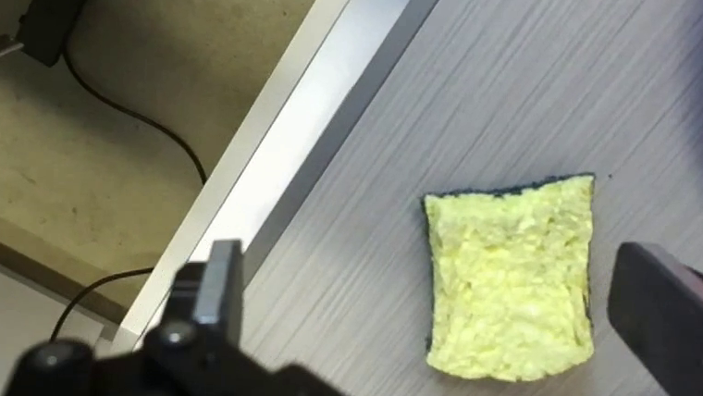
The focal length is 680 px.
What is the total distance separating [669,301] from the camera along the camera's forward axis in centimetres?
14.3

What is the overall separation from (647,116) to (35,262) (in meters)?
1.293

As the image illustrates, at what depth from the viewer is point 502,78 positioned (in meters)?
0.214

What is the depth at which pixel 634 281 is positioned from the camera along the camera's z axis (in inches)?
6.28

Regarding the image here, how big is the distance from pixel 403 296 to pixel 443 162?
5.1 centimetres

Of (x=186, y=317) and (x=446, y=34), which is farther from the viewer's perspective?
(x=446, y=34)

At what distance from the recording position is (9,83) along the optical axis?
116.3 cm

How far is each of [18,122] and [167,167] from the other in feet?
0.916

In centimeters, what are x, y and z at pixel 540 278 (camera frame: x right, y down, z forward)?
(6.0, 2.5, 22.2)

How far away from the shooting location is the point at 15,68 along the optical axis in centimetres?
115.3

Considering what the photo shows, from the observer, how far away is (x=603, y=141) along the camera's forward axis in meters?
0.223

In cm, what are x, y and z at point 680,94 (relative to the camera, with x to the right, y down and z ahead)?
(10.1, -3.2, 21.8)

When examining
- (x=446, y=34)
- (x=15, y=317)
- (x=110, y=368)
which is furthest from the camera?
(x=15, y=317)

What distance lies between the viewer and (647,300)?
6.04 inches

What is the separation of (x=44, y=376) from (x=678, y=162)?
0.201 meters

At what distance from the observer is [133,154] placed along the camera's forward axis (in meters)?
1.234

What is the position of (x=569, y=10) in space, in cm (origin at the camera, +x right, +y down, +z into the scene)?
(6.4, -5.6, 20.7)

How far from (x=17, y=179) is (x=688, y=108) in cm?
125.1

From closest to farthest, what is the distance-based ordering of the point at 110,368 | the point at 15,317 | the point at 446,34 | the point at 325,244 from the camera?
the point at 110,368 → the point at 446,34 → the point at 325,244 → the point at 15,317

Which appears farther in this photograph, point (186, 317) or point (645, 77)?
point (645, 77)

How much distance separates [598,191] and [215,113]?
1054 millimetres

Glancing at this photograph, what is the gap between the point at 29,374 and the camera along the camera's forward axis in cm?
10.0

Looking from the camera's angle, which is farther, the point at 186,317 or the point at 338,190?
the point at 338,190
